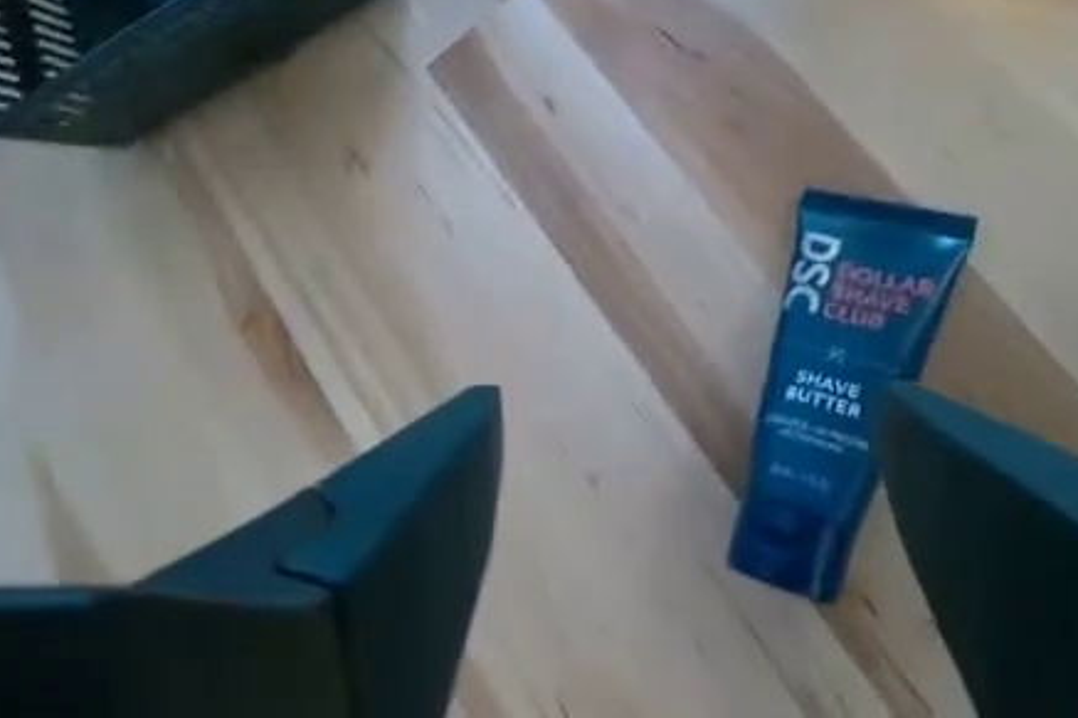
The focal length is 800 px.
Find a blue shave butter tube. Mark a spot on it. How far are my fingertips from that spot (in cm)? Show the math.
Where the fingertips would meet: at (705, 408), depth ~ 10.9 cm
Blue shave butter tube: at (884, 250), depth ~ 20.7 cm
Forward = object depth - fingertip depth = 20.7 - 10.9 = 9.8 cm
Right of the fingertips ~ 5.6 cm
Down from the fingertips ~ -2.4 cm
Distance = sqrt(forward**2 + right**2 + down**2) = sqrt(9.8**2 + 5.6**2 + (-2.4)**2) = 11.5 cm
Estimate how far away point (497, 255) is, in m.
0.247
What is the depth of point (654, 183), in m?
0.238
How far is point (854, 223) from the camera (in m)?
0.211
